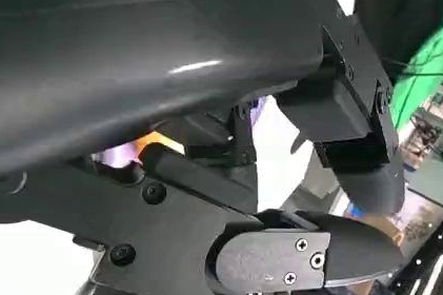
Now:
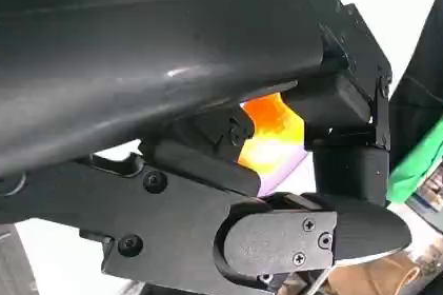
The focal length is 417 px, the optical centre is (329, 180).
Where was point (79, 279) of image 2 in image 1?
out of view
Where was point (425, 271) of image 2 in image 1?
[418, 233]
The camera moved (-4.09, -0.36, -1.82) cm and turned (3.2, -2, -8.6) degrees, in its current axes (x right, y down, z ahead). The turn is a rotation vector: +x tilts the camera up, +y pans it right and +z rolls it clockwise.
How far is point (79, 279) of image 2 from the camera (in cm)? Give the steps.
Same point in image 1: out of view, so can't triangulate
Estimated depth ≈ 30.7 cm
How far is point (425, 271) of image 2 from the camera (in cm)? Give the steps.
Same point in image 1: (418, 233)
Lens distortion: small
Corrected for the turn = (418, 233) rotated by (-3.2, 2, 8.6) degrees = (423, 271)
Shift in x = 423 - 425 = -2 px, too small to triangulate
Estimated depth ≈ 616.0 cm
